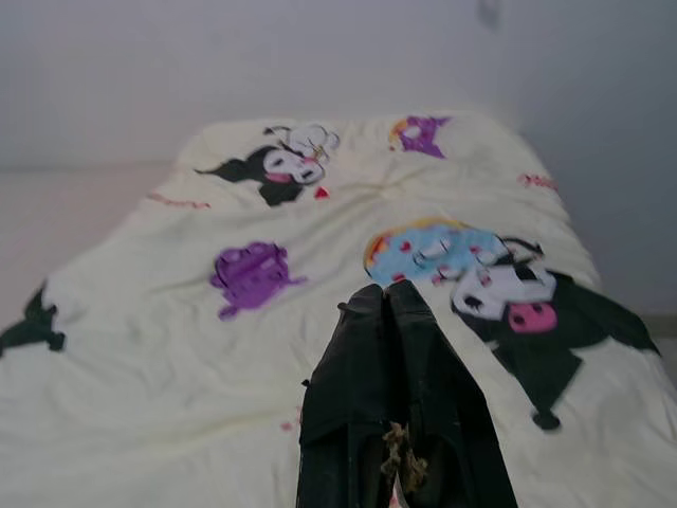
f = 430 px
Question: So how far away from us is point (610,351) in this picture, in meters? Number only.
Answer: 0.334

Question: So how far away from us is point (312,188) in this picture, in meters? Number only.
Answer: 0.626

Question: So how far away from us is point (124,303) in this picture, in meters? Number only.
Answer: 0.432

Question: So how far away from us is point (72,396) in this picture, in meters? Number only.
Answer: 0.345

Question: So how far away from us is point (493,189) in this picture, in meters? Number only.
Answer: 0.577

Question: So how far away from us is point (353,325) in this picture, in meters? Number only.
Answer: 0.081

